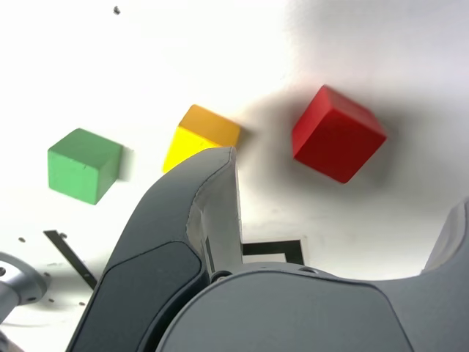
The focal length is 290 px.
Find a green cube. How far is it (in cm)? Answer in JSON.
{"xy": [83, 163], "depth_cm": 21.0}
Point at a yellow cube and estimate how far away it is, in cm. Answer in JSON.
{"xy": [201, 136], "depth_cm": 18.4}
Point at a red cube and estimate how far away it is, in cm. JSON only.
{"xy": [337, 133], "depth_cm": 16.8}
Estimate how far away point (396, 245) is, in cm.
26.3
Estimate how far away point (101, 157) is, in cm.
22.3
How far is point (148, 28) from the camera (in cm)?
18.7
